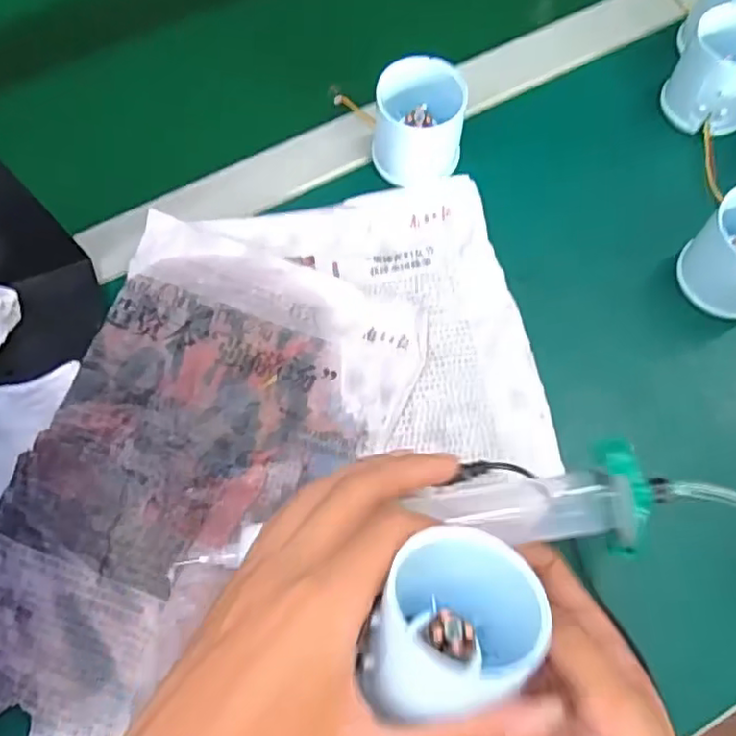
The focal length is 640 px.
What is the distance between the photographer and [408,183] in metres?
0.395

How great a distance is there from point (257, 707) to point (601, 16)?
0.491m

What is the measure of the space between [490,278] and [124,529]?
23.7 centimetres

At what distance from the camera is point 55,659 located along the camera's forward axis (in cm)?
29.2

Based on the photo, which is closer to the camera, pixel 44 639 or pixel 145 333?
pixel 44 639

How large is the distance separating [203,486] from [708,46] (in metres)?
0.384

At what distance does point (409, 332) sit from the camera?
35.6 cm

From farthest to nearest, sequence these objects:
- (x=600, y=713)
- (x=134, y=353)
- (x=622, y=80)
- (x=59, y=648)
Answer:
1. (x=622, y=80)
2. (x=134, y=353)
3. (x=59, y=648)
4. (x=600, y=713)

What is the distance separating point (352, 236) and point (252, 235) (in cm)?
5.9

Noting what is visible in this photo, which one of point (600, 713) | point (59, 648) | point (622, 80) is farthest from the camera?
point (622, 80)

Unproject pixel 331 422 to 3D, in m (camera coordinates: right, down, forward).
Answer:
(-0.019, 0.029, 0.338)

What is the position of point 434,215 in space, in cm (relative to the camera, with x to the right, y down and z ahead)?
(4.0, -9.2, 38.7)

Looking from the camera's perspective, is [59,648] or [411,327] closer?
[59,648]

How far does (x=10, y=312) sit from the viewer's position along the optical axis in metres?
0.357

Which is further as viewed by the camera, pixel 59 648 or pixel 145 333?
pixel 145 333

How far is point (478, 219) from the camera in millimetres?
379

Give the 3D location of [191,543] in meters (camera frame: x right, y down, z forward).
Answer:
(-0.086, 0.086, 0.313)

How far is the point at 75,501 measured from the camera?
31.2 cm

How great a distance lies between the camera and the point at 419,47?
2.187 ft

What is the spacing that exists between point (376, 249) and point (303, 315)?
63 millimetres

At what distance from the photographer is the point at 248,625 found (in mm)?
196

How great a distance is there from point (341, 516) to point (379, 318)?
0.519 ft

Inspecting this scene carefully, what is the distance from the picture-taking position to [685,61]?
1.298ft
